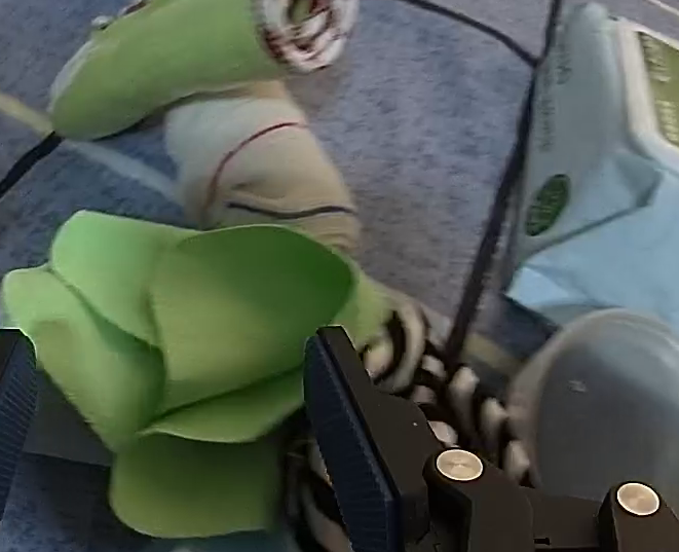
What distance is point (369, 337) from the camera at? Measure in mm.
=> I'd say 149 mm.
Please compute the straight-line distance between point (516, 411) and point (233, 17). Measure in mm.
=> It comes to 118 mm.
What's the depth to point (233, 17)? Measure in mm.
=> About 150 mm from the camera.
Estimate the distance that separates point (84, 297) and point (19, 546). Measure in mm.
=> That's roughly 78 mm.
